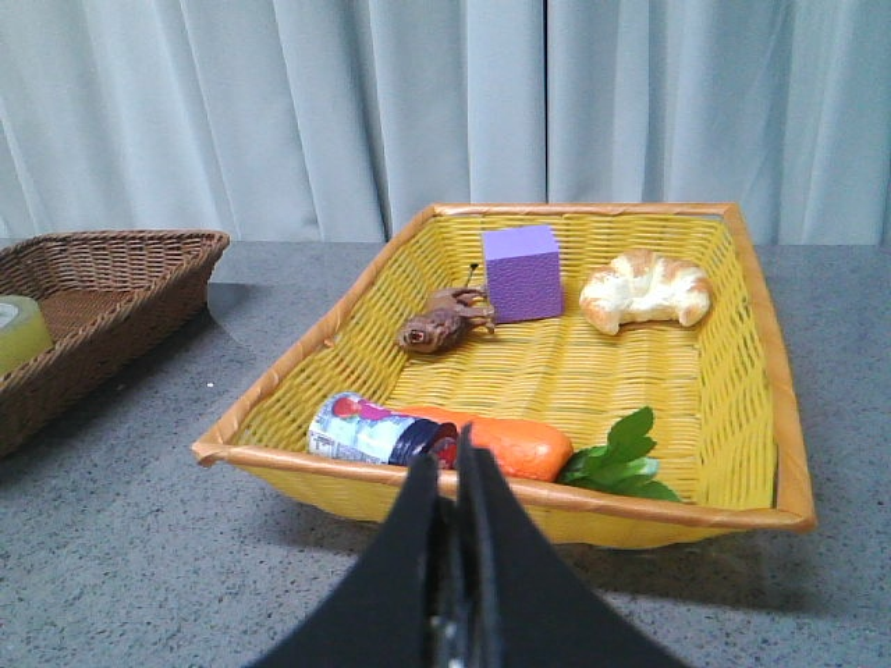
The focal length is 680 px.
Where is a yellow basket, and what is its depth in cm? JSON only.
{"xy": [713, 379], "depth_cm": 44.5}
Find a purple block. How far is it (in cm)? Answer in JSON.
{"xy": [521, 256], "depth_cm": 54.0}
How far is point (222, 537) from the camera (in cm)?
38.5
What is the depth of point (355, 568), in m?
0.08
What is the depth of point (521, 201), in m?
0.76
